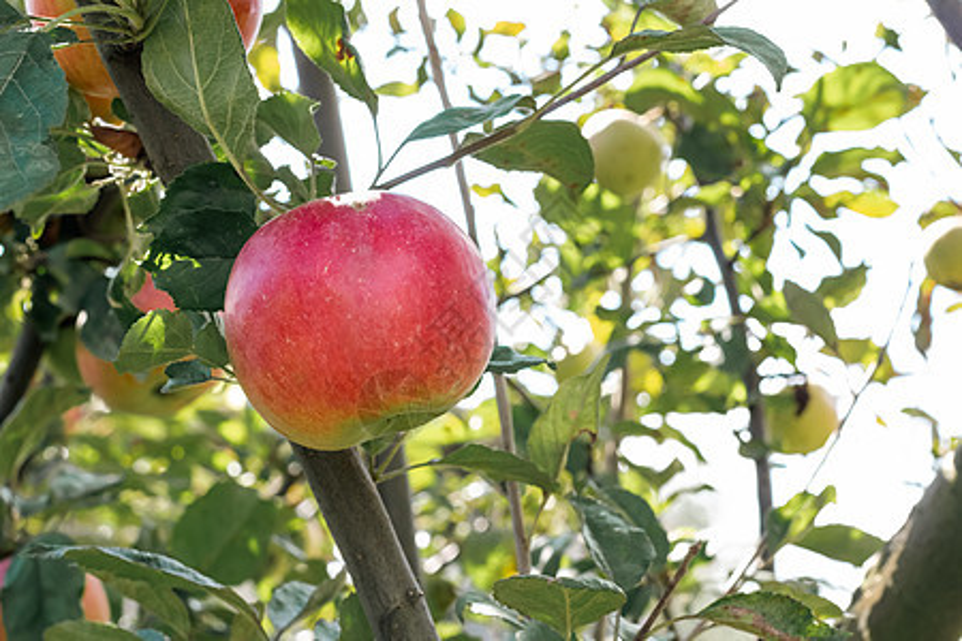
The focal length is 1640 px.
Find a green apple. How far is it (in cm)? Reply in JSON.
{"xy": [625, 152], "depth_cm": 110.4}
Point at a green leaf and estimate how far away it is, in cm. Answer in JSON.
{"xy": [708, 41], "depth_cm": 62.8}
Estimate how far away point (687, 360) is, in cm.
99.8
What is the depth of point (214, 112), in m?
0.626
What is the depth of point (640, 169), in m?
1.108
